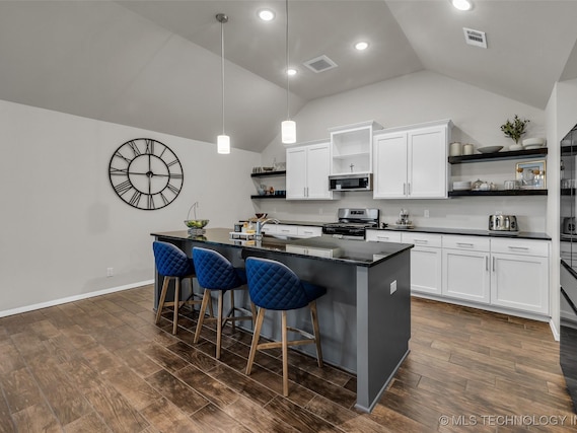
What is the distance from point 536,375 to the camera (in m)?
2.14

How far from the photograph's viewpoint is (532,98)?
11.1ft

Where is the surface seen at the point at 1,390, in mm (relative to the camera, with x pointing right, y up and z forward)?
(-2002, -1220, 2140)

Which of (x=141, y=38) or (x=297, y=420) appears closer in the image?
(x=297, y=420)

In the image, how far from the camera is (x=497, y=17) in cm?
227

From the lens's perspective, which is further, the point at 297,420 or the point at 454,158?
the point at 454,158

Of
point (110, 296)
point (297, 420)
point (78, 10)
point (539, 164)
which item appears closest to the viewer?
point (297, 420)

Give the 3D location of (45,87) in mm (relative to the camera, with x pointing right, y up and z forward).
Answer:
(-2846, 1512, 3566)

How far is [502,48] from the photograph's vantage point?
2648 mm

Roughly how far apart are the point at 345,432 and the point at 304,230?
3696 millimetres

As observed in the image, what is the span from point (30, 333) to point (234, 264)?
7.04ft

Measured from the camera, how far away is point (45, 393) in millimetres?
2097

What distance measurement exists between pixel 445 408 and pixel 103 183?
474 cm

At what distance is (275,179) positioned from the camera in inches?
256

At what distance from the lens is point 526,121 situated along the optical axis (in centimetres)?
362

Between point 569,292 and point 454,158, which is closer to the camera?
point 569,292

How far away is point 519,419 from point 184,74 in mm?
4948

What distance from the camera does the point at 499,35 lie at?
2482 millimetres

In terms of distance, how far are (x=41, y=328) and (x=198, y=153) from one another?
339 cm

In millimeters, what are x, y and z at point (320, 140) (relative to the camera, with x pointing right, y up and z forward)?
(588, 1358, 5218)

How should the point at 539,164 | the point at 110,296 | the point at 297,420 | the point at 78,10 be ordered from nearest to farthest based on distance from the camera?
the point at 297,420
the point at 78,10
the point at 539,164
the point at 110,296

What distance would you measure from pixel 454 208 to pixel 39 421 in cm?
477

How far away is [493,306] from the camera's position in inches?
134
